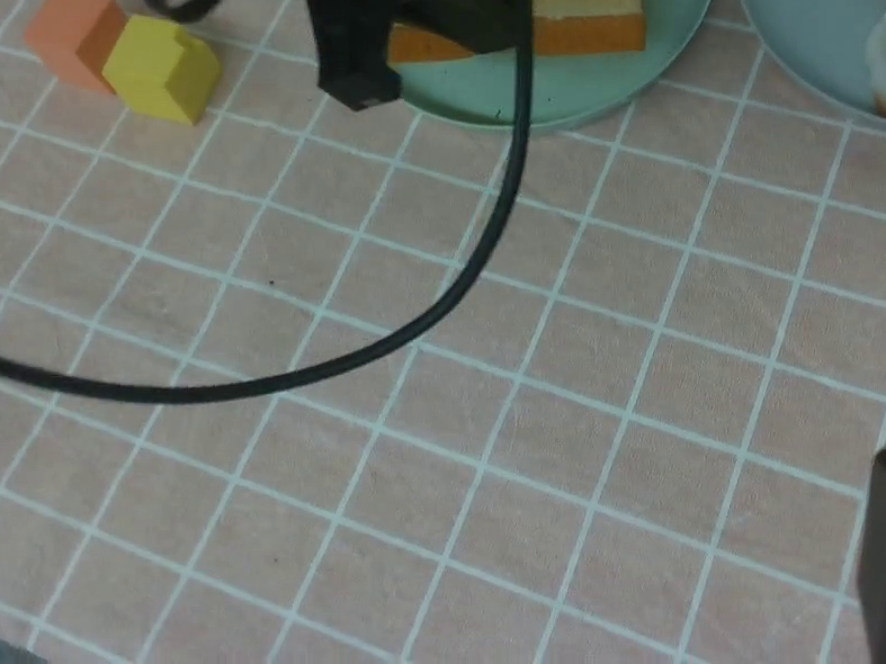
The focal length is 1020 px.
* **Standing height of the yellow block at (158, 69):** 3 centimetres
